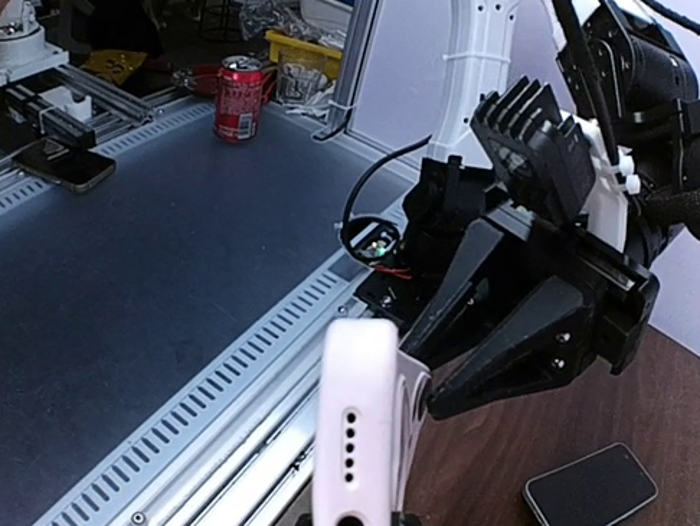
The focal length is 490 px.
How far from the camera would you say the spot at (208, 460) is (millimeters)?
About 342 millimeters
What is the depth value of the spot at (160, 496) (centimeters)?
About 31.1 centimeters
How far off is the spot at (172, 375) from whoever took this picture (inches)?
About 15.3 inches
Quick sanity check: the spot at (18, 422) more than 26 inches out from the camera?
No
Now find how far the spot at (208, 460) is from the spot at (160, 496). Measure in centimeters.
About 4.8 centimeters
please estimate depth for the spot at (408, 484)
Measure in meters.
About 0.362 meters
